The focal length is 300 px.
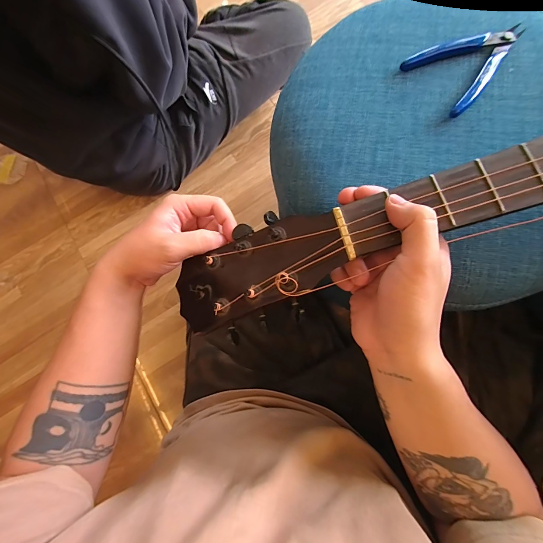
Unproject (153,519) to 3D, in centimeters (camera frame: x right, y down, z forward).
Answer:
(-8.7, 18.4, 22.5)

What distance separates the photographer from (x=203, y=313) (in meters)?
0.290

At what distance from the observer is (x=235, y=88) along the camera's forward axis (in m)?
0.623

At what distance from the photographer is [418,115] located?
29.7cm

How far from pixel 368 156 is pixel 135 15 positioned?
32.1cm

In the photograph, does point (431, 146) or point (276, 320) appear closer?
point (431, 146)

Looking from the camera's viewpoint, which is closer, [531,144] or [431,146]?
[531,144]

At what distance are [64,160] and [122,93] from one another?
0.208 meters

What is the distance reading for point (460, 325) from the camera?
452 millimetres

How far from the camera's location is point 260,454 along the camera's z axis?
308 millimetres

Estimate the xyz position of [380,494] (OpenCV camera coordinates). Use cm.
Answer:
(10.0, 20.5, 28.0)

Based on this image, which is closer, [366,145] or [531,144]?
[531,144]

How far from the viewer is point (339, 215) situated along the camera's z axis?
0.786 ft

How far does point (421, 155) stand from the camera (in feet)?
0.946

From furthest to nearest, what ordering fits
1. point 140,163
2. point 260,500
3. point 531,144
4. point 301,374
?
point 140,163 > point 301,374 > point 260,500 > point 531,144

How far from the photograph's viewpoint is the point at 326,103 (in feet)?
1.027

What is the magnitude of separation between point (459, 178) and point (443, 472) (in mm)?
251

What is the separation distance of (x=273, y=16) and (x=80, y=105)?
0.416 meters

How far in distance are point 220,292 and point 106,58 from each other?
306 millimetres

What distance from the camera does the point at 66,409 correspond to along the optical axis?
0.975ft

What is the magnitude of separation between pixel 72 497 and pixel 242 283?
9.67 inches

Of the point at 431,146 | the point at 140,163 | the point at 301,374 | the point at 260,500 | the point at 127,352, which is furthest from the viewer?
the point at 140,163

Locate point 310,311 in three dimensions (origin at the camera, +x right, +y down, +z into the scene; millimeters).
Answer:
(65, 67, 508)
